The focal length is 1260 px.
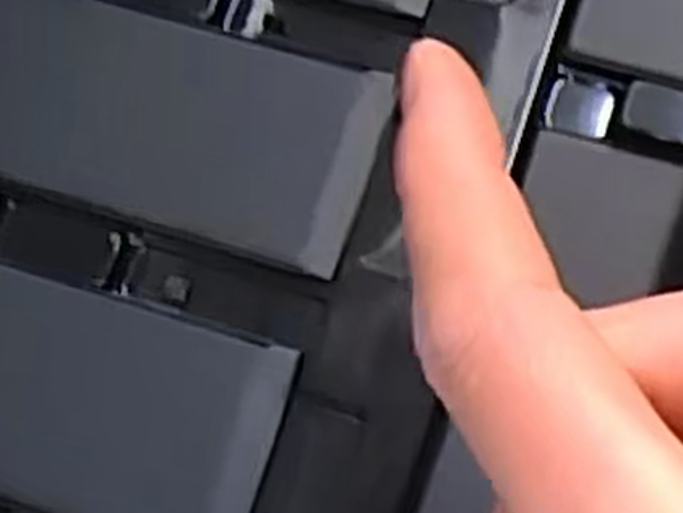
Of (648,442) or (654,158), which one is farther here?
(654,158)

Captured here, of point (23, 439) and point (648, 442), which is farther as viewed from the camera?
point (23, 439)

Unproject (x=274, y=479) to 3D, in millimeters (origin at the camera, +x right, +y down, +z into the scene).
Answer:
(-12, 42, 240)

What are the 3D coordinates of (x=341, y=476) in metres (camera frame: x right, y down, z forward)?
(0.000, 0.041, 0.238)

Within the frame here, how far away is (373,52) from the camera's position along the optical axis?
258 millimetres

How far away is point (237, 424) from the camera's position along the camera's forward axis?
0.243 metres

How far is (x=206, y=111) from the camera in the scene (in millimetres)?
259

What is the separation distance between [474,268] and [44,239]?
136 mm

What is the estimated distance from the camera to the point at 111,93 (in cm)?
26.4

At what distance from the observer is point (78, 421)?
0.811 feet

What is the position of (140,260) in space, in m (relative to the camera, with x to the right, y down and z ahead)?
(-0.040, 0.001, 0.255)

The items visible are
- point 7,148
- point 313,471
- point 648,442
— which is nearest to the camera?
point 648,442

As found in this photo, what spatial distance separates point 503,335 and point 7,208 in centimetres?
14.9

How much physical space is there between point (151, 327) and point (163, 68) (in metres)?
0.054

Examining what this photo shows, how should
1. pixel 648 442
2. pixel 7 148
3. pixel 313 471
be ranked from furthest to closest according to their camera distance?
pixel 7 148 > pixel 313 471 > pixel 648 442

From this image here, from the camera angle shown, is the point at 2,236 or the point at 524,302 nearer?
the point at 524,302

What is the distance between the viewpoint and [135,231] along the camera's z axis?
256mm

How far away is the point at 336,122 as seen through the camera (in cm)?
25.4

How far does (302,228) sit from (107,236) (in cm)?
3.9

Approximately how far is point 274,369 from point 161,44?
0.073 meters

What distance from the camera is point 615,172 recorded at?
24.4 cm

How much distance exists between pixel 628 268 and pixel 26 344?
0.387 feet

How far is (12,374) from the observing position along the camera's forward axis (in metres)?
0.252
